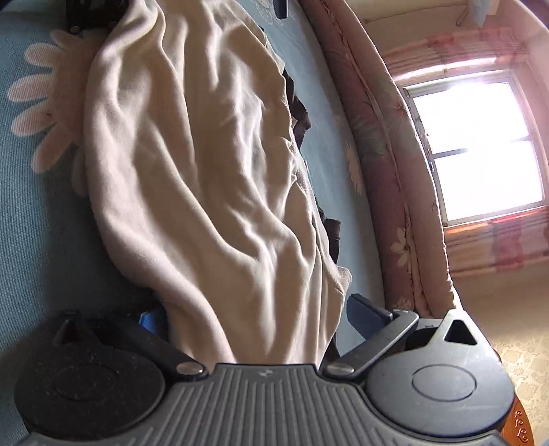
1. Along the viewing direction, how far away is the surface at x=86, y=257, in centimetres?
9.7
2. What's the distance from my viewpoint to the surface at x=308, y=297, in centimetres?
21.8
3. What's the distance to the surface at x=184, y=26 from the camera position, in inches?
5.9
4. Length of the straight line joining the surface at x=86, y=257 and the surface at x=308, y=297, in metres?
0.176
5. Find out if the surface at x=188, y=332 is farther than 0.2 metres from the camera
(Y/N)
N.
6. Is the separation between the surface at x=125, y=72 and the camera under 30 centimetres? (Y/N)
Y.
